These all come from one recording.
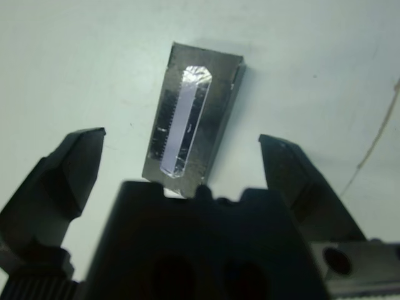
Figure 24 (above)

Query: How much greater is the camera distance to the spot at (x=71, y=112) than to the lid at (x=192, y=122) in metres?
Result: 0.073
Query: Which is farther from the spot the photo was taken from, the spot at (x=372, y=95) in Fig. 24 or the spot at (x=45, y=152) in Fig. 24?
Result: spot at (x=45, y=152) in Fig. 24
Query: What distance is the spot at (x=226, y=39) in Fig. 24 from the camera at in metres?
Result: 0.156
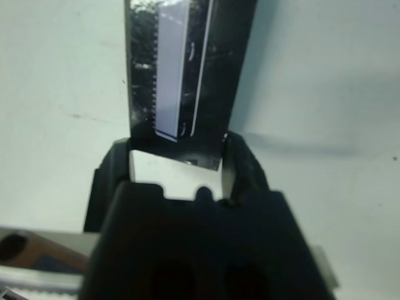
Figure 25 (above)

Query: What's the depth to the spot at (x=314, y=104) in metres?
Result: 0.114
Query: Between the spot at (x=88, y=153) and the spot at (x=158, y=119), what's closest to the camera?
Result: spot at (x=158, y=119)
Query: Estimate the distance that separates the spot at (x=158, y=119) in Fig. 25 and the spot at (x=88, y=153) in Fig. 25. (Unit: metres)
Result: 0.098
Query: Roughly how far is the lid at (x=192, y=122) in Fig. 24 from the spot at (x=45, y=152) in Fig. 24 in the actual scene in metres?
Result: 0.228
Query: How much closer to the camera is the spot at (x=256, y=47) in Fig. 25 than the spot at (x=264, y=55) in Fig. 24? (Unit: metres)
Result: 0.040
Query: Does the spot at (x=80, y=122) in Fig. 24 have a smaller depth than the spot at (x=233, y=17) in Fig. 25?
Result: no
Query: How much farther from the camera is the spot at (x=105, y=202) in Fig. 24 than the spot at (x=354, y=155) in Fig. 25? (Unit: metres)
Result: 0.109
